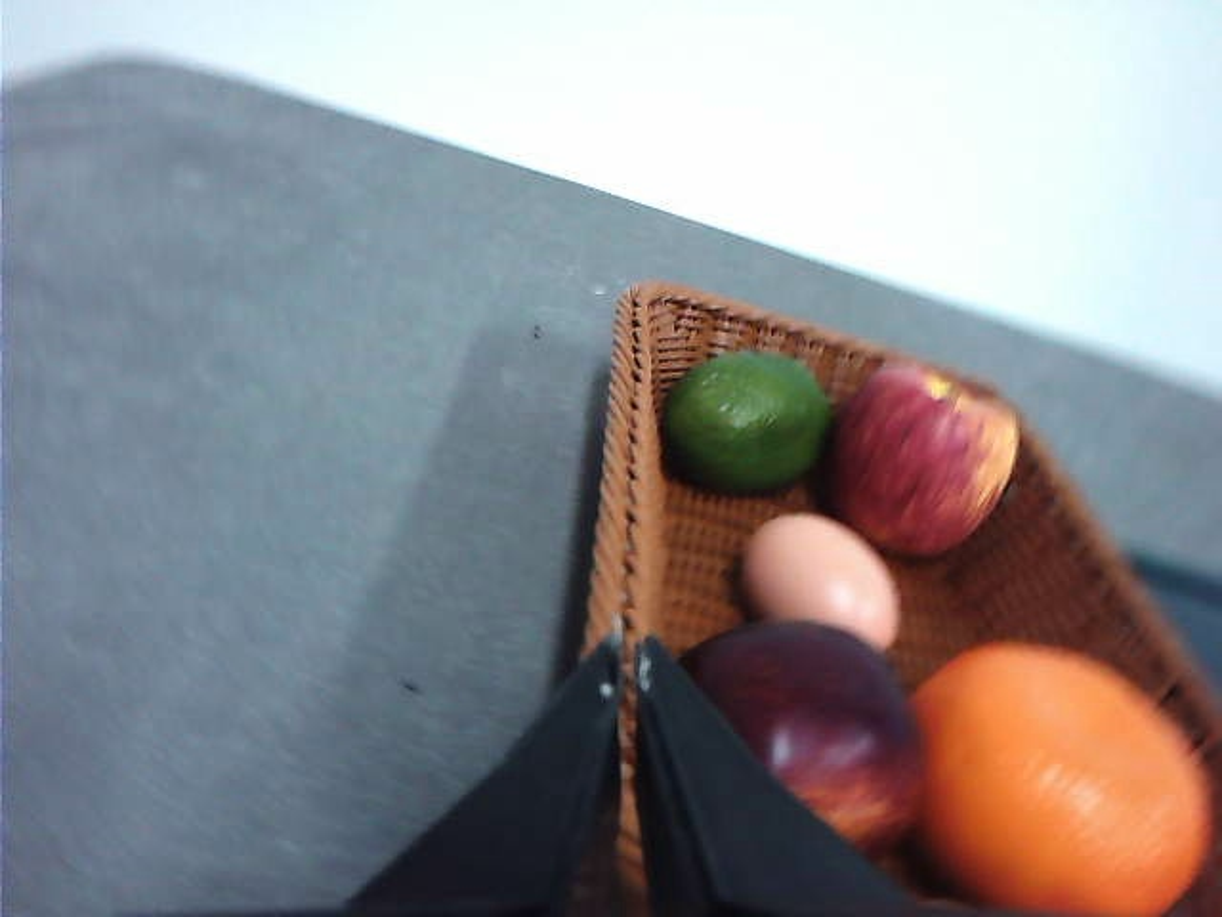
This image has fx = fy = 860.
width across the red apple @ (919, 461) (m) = 0.068
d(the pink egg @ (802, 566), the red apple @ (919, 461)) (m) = 0.083
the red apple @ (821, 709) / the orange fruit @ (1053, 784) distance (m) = 0.063
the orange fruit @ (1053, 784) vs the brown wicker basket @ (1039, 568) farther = brown wicker basket
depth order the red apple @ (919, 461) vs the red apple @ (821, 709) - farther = red apple @ (919, 461)
